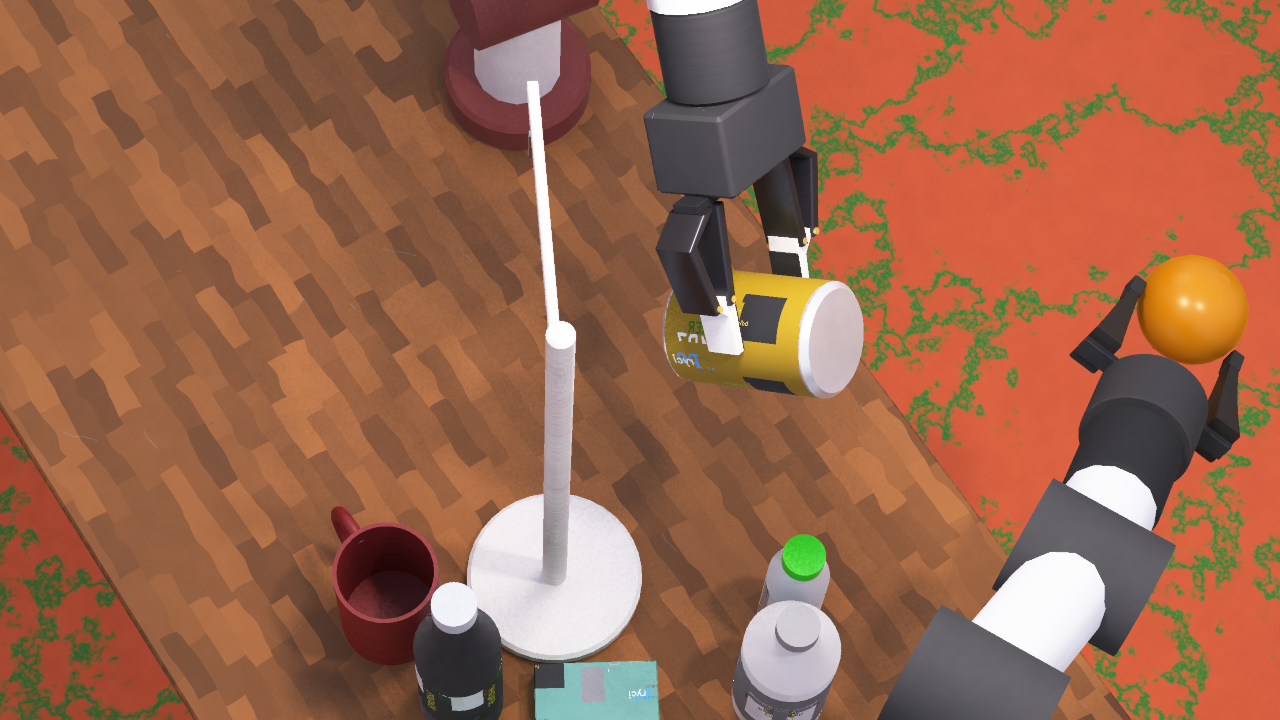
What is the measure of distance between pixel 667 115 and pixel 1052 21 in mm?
1469

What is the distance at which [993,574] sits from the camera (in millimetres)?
2058

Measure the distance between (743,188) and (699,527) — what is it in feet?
1.500

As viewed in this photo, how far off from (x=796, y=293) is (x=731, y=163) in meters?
0.105

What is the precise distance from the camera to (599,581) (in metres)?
2.030

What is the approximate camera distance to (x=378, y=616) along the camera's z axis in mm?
2023

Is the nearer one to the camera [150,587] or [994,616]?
[994,616]

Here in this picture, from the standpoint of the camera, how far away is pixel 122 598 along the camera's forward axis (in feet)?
6.648

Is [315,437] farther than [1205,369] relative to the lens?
No

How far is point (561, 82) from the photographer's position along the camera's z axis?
2.163 meters

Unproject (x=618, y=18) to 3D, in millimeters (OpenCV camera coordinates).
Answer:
(-24, -374, 3027)

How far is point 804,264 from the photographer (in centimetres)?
176.8

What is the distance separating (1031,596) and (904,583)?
33.6cm

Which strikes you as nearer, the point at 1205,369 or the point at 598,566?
the point at 598,566

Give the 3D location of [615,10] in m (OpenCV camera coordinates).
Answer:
(-0.027, -0.383, 3.031)

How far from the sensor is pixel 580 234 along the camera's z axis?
2152 mm

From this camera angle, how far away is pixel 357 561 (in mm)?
1988

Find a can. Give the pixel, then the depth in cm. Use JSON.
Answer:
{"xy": [777, 337], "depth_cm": 170.6}
